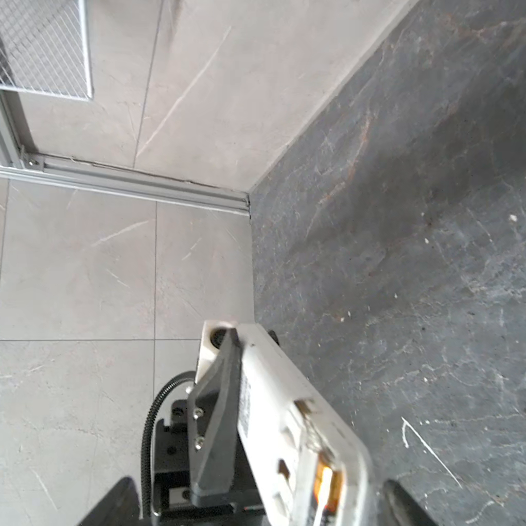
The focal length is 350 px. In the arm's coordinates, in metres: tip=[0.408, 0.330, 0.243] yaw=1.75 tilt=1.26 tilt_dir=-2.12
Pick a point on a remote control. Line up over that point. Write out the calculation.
Remote control: pixel (294, 431)
Going straight down, the gripper lands at: (316, 485)
Offset right in the image ≈ -0.016 m
Offset up in the image ≈ 0.012 m
Image right, in the arm's axes = (cos(yaw), sin(yaw)) = (cos(1.75), sin(1.75)) = (-0.178, 0.984)
Image up, in the arm's axes = (-sin(yaw), cos(yaw)) = (-0.984, -0.178)
Move = offset right · image right + offset up · image up = -0.016 · (-0.178, 0.984) + 0.012 · (-0.984, -0.178) = (-0.009, -0.018) m
Target = tip + move = (0.408, 0.330) + (-0.009, -0.018) = (0.399, 0.312) m
Length of the move = √((-0.009)² + (-0.018)²) = 0.02012 m
Lined up to begin with (within 0.02 m)? 0.02012 ≥ 0.02, so no
